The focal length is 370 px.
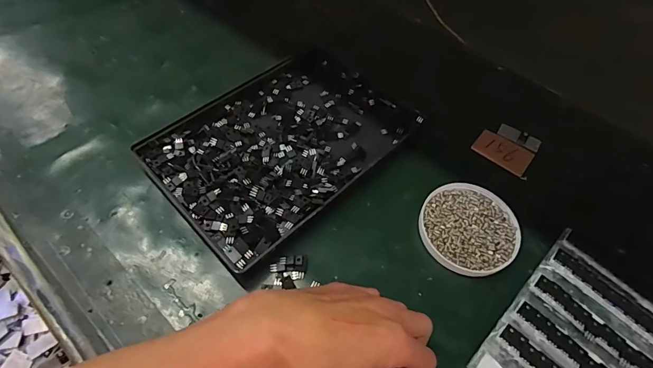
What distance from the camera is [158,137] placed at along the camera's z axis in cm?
40.8

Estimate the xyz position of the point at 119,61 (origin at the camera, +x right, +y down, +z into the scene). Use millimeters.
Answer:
(-280, -166, 497)

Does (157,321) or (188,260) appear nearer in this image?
(157,321)

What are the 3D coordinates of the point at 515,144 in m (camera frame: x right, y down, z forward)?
(0.235, -0.049, 0.458)

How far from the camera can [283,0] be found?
0.620 m

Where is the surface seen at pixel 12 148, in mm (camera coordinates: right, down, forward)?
(-354, -40, 415)

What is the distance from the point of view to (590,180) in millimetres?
562

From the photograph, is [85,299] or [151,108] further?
[151,108]

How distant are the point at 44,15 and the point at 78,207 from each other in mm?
375

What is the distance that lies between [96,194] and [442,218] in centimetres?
36.6

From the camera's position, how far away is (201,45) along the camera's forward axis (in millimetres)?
534

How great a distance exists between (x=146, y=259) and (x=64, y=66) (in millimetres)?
316

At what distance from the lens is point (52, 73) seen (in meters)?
0.482

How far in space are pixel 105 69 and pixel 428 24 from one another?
0.475 metres

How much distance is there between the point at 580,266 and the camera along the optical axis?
14.13 inches

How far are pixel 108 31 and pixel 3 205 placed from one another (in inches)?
11.28

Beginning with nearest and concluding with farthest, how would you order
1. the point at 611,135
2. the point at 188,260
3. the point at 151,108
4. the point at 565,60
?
the point at 188,260, the point at 151,108, the point at 611,135, the point at 565,60

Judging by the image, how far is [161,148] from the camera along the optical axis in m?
0.402

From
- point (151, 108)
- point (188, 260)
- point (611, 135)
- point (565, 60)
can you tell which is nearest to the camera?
point (188, 260)

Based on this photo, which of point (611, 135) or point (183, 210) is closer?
point (183, 210)

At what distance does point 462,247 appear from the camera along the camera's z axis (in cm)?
36.5

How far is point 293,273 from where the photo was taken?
349mm

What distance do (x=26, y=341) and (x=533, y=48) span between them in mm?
2133
